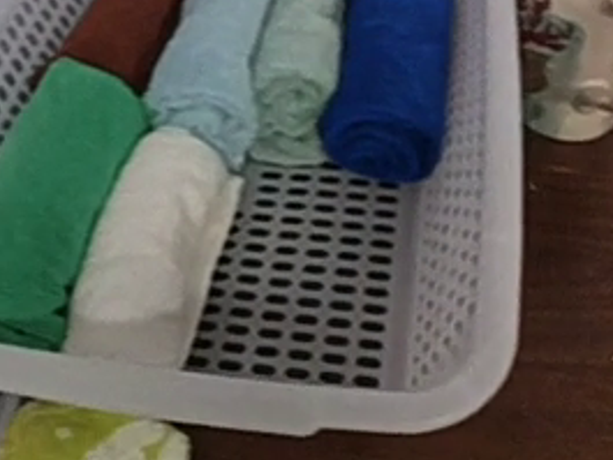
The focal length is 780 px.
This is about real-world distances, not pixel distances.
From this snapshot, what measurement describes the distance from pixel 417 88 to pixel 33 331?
0.207 metres

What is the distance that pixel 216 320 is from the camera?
0.370 m

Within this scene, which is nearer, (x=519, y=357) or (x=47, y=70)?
(x=519, y=357)

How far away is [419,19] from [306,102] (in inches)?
2.89

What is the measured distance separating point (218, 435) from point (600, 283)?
20.3cm

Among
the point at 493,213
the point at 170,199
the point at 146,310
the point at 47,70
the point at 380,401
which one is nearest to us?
the point at 380,401

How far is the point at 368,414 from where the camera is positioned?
0.236 meters

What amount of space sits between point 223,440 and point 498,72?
20.3 centimetres

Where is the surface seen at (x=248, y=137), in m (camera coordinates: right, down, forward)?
(-0.029, -0.046, 0.385)

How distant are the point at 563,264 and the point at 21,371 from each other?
26.6cm

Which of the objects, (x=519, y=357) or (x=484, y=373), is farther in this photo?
(x=519, y=357)

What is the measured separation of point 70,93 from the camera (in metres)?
0.368

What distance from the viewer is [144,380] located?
249 mm

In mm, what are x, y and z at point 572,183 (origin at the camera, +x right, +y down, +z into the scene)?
(147, -25, 414)

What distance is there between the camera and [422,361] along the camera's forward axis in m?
0.323

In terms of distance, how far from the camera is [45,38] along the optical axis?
40.7 cm

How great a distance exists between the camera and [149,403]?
24.5 centimetres

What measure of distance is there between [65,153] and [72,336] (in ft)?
0.290

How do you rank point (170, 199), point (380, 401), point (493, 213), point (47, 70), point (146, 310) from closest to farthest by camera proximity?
1. point (380, 401)
2. point (493, 213)
3. point (146, 310)
4. point (170, 199)
5. point (47, 70)

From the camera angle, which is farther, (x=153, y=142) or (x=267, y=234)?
(x=267, y=234)

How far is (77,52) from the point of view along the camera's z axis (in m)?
0.391

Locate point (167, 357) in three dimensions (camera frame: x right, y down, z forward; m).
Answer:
(-0.058, 0.053, 0.318)

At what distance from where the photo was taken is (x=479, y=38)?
362mm
